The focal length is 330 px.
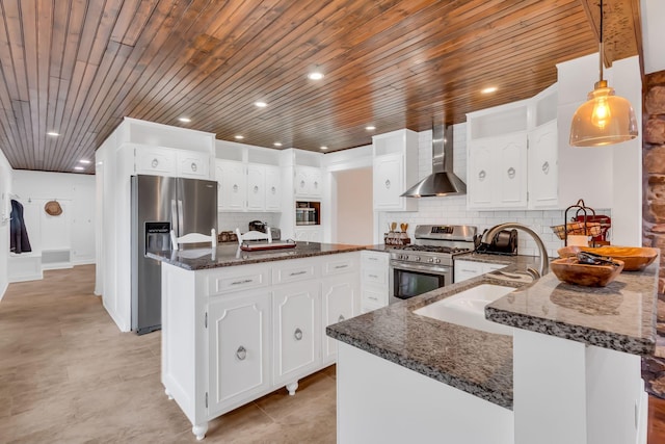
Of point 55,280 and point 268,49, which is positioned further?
point 55,280

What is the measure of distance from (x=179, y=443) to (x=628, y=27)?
3531mm

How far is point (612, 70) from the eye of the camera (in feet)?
7.41

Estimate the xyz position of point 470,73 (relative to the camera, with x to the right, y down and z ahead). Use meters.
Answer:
(1.10, -1.19, 2.65)

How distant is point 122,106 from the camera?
3.43 meters

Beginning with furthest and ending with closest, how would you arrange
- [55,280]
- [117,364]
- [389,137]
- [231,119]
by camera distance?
[55,280]
[389,137]
[231,119]
[117,364]

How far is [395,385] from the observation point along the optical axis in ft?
3.17

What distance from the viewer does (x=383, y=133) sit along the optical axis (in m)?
4.61

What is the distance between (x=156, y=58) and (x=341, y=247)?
2045 millimetres

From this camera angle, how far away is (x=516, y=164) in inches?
132

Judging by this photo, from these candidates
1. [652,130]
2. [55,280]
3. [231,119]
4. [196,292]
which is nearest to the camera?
[196,292]

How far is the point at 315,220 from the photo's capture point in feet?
19.5

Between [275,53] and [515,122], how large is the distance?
9.06 ft

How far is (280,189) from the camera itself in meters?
5.72

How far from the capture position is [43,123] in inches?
161

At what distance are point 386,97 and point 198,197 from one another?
2601 millimetres

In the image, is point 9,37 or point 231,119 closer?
point 9,37

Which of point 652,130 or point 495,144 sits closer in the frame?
point 652,130

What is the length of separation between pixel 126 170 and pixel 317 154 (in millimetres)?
3050

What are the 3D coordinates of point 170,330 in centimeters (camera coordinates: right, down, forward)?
(-116, 78, 238)

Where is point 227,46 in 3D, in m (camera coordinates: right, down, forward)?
(-0.71, -1.18, 2.23)

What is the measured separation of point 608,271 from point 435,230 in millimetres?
3513

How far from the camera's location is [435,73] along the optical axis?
265 cm
